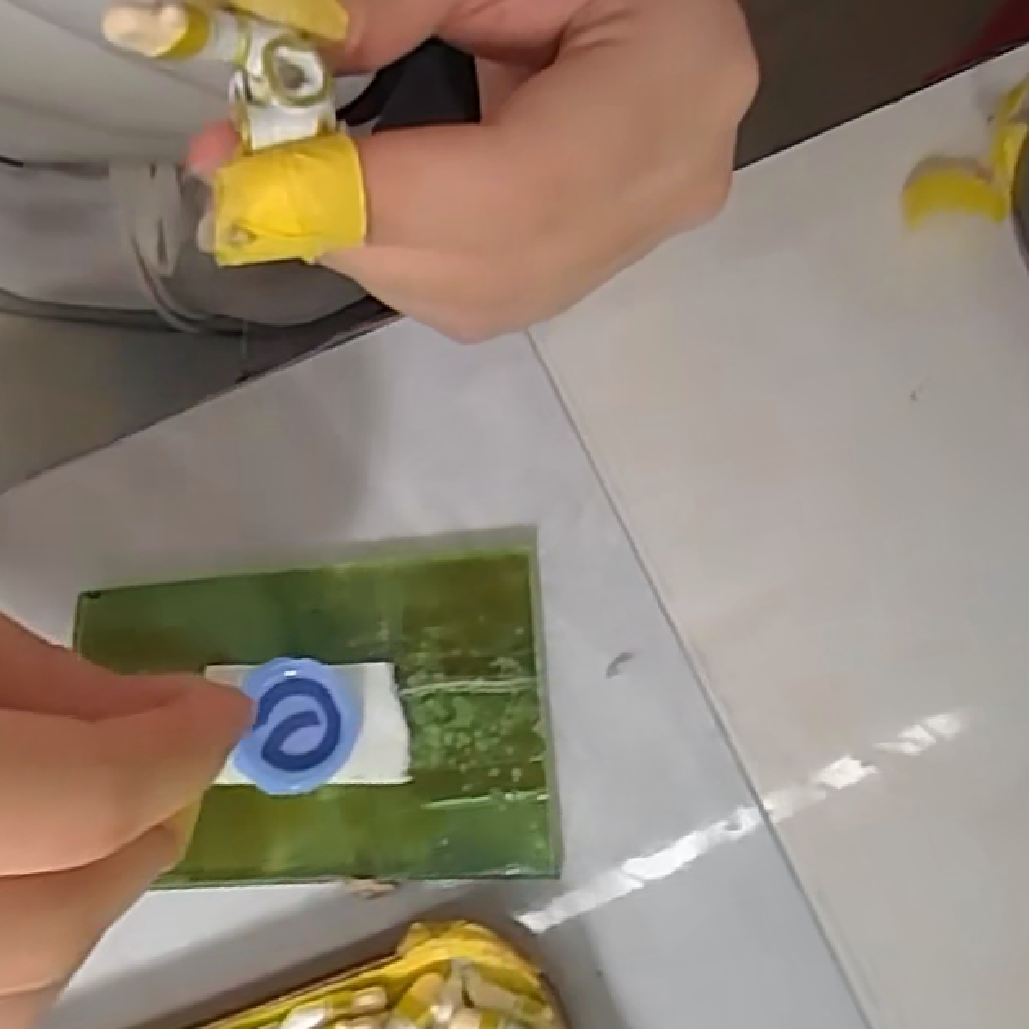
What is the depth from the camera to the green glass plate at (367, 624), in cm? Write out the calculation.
Edges: (74, 648), (542, 648)
Physical size parallel to the image plane ~ 10.0 cm
Size in pixels = 542 - 74 = 468 px
Focal length ~ 950 px
Distance from the camera = focal length * physical size / size in pixels = 950 * 10.0 / 468 = 20.3 cm
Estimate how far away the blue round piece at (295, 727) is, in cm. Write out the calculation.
Edges: (294, 658), (294, 795)
Physical size parallel to the image plane ~ 2.9 cm
Size in pixels = 795 - 658 = 137 px
Distance from the camera = focal length * physical size / size in pixels = 950 * 2.9 / 137 = 20.1 cm
